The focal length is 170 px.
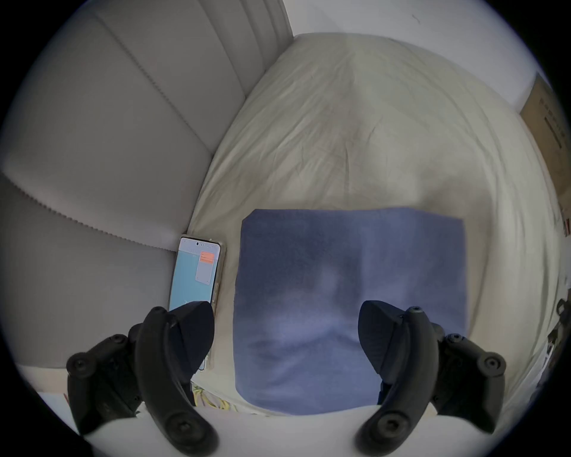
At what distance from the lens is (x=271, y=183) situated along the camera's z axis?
19.7cm

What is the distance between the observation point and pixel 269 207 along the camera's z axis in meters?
0.189

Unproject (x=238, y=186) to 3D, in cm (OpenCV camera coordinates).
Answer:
(-6.1, -5.4, 20.7)

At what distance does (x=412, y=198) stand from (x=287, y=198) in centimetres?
14.7

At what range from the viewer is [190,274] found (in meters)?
0.179

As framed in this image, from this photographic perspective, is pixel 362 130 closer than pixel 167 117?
No

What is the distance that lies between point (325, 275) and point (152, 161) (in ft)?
0.714

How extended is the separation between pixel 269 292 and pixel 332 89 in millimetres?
336

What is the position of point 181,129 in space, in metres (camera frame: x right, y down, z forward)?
(-0.132, -0.126, 0.163)

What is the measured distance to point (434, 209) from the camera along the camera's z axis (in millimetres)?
147

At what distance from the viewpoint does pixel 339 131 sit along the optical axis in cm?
19.9

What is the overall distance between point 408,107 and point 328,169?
0.700 ft

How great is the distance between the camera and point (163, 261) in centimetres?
17.4

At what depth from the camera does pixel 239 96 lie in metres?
0.249

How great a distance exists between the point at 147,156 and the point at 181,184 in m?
0.061

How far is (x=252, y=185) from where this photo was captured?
202 mm

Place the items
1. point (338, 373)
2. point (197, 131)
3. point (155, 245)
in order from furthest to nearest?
point (197, 131), point (155, 245), point (338, 373)

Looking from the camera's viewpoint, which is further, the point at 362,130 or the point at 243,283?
the point at 362,130

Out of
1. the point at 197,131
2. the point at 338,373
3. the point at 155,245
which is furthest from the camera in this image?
the point at 197,131

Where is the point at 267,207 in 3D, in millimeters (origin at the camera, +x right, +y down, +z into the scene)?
(-21, -25, 190)

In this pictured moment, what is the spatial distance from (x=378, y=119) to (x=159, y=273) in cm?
36.6

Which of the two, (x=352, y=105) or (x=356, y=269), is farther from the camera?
(x=352, y=105)

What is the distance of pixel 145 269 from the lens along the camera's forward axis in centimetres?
14.7
